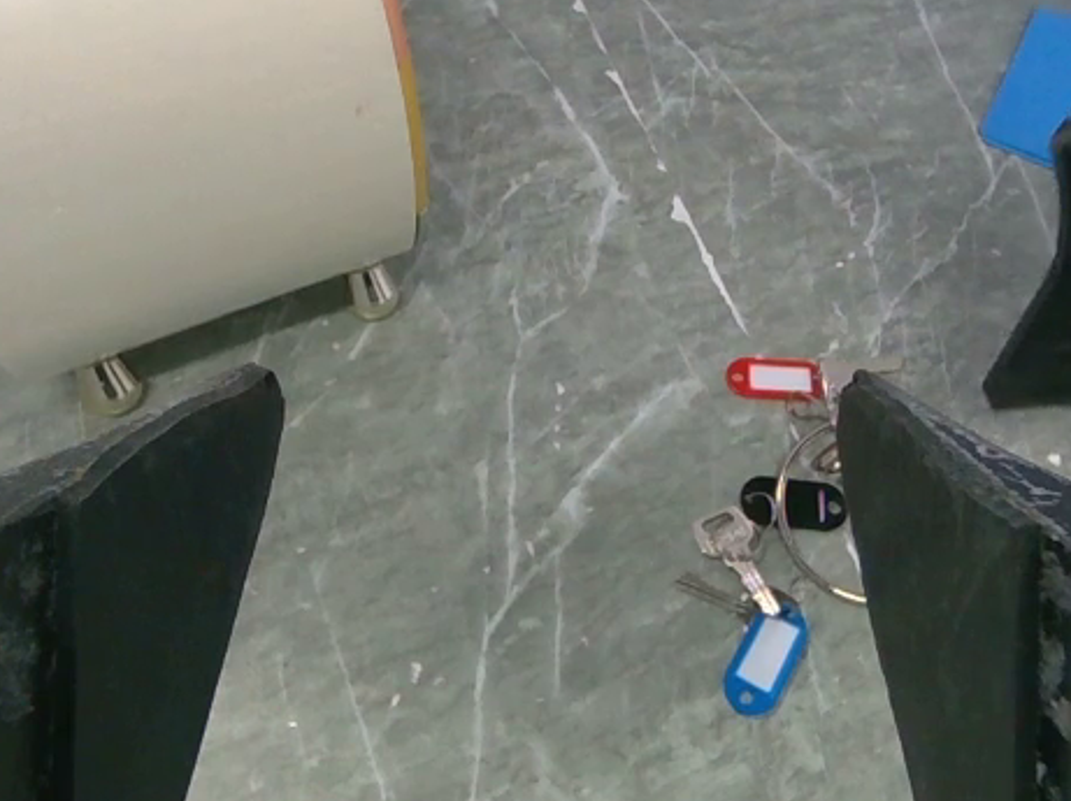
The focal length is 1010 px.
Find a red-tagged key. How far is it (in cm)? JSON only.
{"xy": [765, 377], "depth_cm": 49.2}
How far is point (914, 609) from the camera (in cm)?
11.1
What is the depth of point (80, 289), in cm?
35.5
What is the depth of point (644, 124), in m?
0.61
